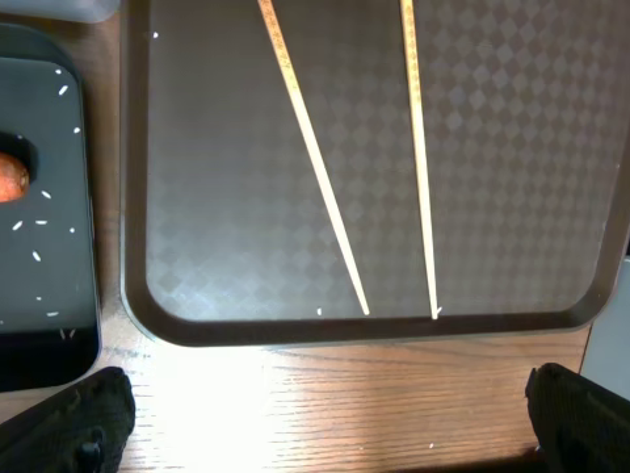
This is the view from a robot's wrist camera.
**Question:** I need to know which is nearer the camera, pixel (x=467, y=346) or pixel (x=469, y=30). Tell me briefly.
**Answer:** pixel (x=469, y=30)

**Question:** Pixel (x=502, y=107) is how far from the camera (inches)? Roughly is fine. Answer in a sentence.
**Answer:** It's roughly 12 inches from the lens.

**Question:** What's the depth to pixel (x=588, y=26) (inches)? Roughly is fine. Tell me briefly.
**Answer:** Roughly 13 inches.

